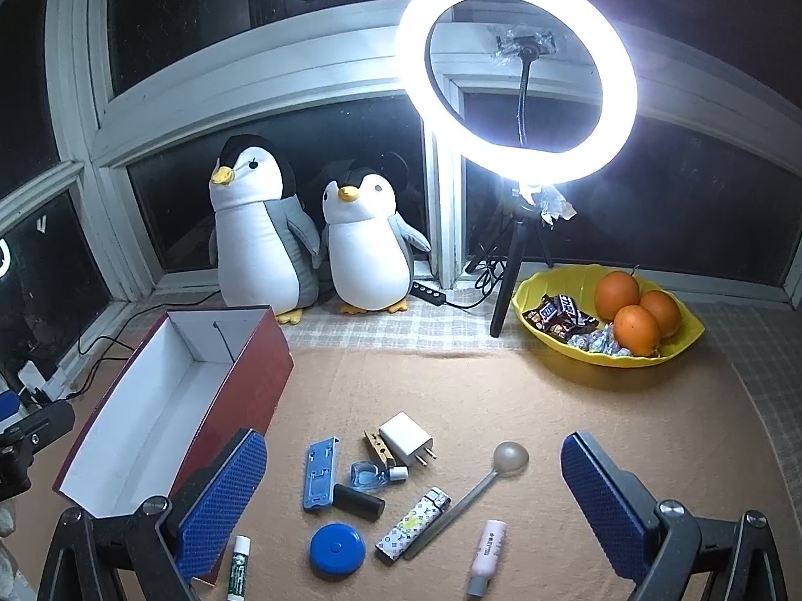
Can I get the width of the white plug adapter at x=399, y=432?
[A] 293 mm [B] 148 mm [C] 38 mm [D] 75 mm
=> [C] 38 mm
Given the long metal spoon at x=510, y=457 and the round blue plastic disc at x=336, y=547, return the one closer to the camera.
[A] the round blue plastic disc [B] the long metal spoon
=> [A] the round blue plastic disc
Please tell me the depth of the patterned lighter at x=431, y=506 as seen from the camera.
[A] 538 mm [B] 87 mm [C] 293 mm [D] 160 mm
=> [C] 293 mm
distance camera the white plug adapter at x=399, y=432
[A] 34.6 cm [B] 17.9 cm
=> [A] 34.6 cm
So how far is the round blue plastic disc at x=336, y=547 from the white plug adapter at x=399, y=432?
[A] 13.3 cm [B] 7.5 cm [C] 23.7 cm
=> [A] 13.3 cm
